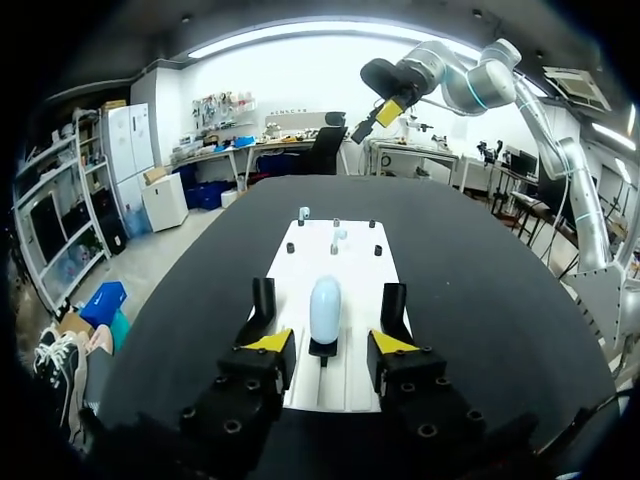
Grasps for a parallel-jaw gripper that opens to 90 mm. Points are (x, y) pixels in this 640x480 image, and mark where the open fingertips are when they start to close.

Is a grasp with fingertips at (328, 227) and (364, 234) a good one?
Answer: No

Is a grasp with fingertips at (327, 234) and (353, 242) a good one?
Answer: Yes

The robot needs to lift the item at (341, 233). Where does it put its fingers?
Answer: [[327, 239], [348, 243]]

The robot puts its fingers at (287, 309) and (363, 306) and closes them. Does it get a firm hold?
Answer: Yes

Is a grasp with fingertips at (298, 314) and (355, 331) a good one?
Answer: Yes

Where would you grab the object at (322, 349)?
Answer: [[298, 321], [353, 323]]

